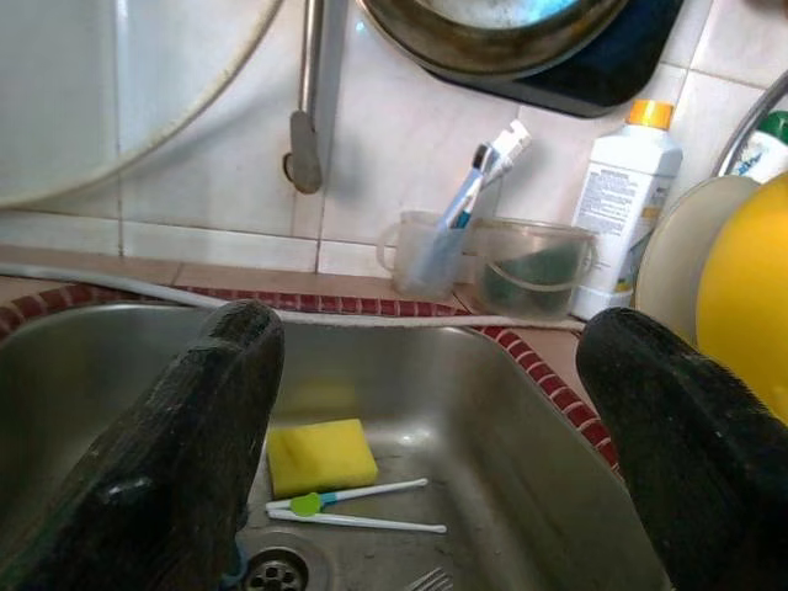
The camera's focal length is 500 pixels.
Set the gripper width for the yellow sponge at x=321, y=454: how wide is it? Roughly is fine.
Answer:
6 centimeters or so.
Measure the yellow sponge at x=321, y=454 for me, longest side. Roughly is fine.
Answer:
About 9 centimeters.
